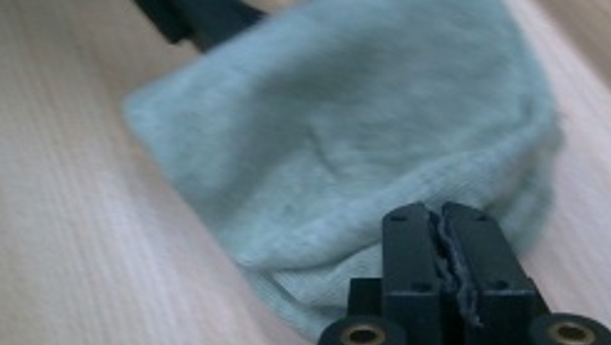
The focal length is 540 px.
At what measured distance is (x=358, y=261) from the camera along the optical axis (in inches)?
3.65

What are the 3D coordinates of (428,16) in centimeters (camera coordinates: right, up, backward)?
(2.1, 2.7, -9.2)

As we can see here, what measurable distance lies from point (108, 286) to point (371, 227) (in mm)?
75

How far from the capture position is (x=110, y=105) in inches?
6.24

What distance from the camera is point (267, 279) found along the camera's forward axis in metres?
0.101

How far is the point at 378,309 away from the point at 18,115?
129 mm

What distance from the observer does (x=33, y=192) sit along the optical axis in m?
0.152

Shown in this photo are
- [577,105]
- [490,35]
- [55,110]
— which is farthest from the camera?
[55,110]

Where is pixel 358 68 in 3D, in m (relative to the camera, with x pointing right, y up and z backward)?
(0.009, 0.018, -0.093)

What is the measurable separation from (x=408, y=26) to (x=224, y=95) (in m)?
0.033

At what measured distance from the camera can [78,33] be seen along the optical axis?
6.77 inches

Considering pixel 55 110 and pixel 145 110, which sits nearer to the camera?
pixel 145 110

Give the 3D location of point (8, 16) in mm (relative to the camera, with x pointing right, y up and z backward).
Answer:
(-88, 46, -180)

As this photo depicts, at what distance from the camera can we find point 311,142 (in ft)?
0.316

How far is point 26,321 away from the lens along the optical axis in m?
0.137

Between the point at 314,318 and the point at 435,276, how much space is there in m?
0.033

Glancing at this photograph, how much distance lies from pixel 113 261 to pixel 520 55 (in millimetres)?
105

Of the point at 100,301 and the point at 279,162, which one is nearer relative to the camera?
the point at 279,162

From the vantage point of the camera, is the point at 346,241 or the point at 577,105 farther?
the point at 577,105

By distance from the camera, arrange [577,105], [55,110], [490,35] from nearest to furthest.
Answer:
[490,35] → [577,105] → [55,110]

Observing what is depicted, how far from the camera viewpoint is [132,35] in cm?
16.7

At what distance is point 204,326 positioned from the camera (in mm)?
127

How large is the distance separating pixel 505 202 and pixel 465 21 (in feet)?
0.109
